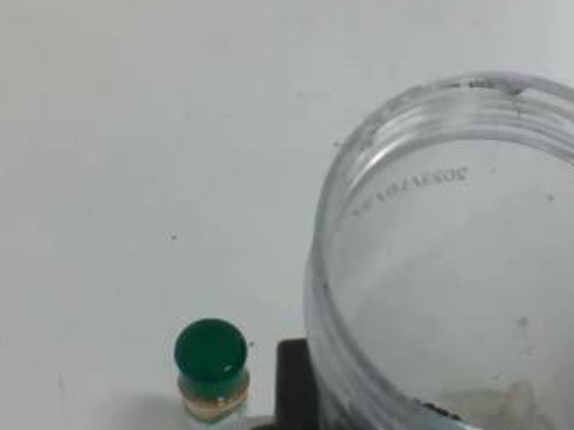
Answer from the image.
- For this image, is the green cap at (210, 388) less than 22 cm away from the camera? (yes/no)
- no
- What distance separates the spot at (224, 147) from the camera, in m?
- Roughly 0.750 m.
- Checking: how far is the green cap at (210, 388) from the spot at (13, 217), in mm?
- About 251 mm.
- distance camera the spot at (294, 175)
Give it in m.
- The camera is 0.734 m from the spot at (294, 175).
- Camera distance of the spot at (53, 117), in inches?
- It's roughly 30.2 in from the lens.
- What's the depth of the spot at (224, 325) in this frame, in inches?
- It's roughly 20.9 in from the lens.
